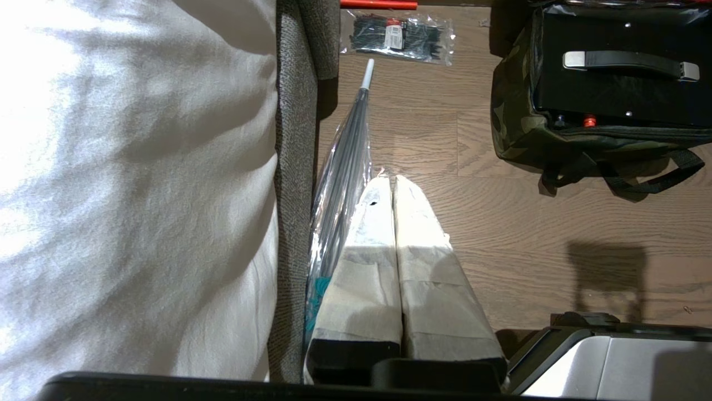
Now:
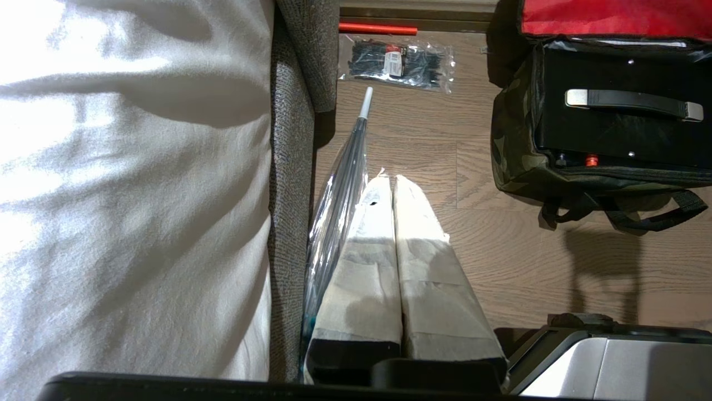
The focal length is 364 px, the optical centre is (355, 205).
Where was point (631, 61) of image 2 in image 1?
[627, 24]
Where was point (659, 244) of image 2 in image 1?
[657, 209]
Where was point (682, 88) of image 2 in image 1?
[679, 48]
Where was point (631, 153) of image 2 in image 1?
[628, 113]
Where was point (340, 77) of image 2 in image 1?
[342, 50]
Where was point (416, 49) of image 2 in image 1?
[416, 22]
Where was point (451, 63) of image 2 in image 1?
[451, 36]
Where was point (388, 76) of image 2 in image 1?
[389, 49]
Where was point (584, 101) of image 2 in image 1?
[581, 63]
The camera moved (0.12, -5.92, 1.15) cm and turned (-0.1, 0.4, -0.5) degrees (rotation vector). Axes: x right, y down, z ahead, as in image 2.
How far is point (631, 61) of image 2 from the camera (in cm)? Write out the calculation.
Match in image 1: (627, 24)
Lens distortion: small
With the camera's turn undone = (627, 24) rotated by (0.1, -0.4, 0.5) degrees = (625, 27)
Parallax in y = 27 − 61 = -34 px
Pixels from centre = 27 − 205 = -178 px
Depth = (focal length × move down − pixels from centre × move ahead) ÷ parallax = (364 × (-5.92) − (-178) × 1.15) ÷ (-34) = (-2154.88 − (-204.7)) ÷ (-34) = -1950.18 ÷ (-34) = 57.4 cm
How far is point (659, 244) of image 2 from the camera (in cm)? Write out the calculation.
Match in image 1: (657, 209)
Lens distortion: small
With the camera's turn undone = (657, 209) rotated by (0.1, -0.4, 0.5) degrees = (653, 211)
Parallax in y = 211 − 244 = -33 px
Pixels from centre = 211 − 205 = 6 px
Depth = (focal length × move down − pixels from centre × move ahead) ÷ parallax = (364 × (-5.92) − 6 × 1.15) ÷ (-33) = (-2154.88 − 6.9) ÷ (-33) = -2161.78 ÷ (-33) = 65.5 cm
